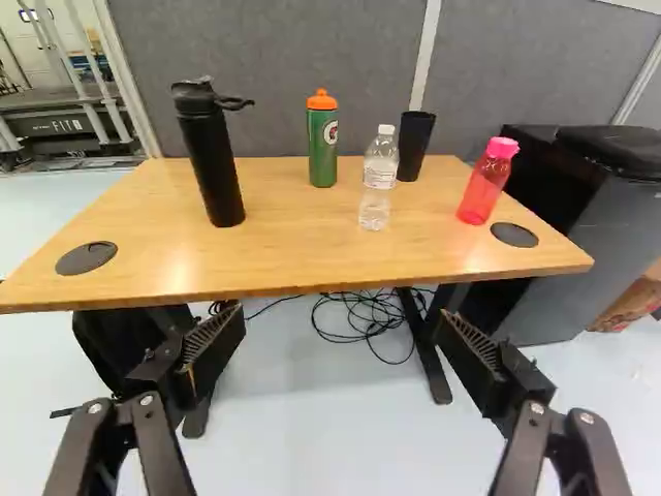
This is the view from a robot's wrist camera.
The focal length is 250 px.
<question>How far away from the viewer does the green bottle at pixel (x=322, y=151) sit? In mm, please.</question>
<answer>~616 millimetres.</answer>
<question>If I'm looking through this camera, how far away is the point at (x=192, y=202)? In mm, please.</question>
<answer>~602 millimetres.</answer>
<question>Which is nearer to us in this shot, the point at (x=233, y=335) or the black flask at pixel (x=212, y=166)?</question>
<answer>The point at (x=233, y=335).</answer>
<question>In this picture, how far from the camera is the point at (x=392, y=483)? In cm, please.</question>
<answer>~74.8 centimetres.</answer>
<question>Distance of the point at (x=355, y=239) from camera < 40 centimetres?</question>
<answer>Nope.</answer>
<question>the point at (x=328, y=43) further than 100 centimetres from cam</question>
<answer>Nope.</answer>
